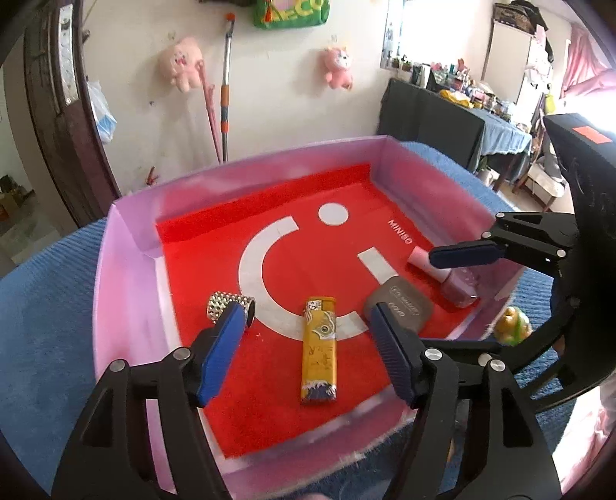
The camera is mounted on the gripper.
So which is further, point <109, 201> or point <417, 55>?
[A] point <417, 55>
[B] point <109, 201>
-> [A] point <417, 55>
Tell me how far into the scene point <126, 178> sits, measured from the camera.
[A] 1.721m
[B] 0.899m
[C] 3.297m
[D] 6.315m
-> [B] 0.899m
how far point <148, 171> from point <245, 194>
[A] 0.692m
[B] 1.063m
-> [B] 1.063m
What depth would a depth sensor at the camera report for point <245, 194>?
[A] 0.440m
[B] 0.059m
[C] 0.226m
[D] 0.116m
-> [C] 0.226m
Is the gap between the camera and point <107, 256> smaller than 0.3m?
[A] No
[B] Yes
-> [B] Yes
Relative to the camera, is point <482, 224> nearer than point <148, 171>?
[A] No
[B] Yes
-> [B] Yes
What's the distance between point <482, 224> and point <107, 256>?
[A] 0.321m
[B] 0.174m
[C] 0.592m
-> [A] 0.321m
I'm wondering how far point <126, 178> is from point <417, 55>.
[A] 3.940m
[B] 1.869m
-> [B] 1.869m
